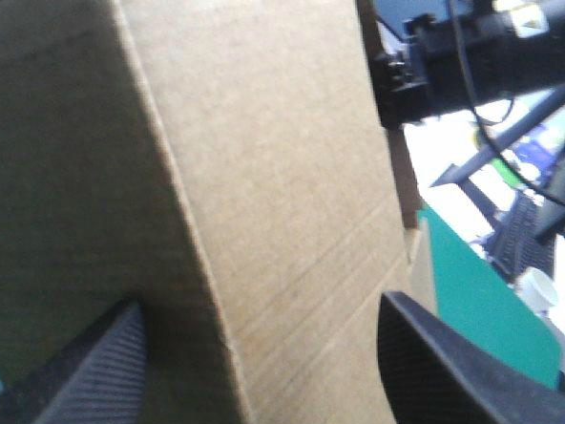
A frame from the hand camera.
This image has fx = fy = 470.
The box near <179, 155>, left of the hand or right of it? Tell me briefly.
Horizontally, the box near <179, 155> is offset from the gripper to the left.
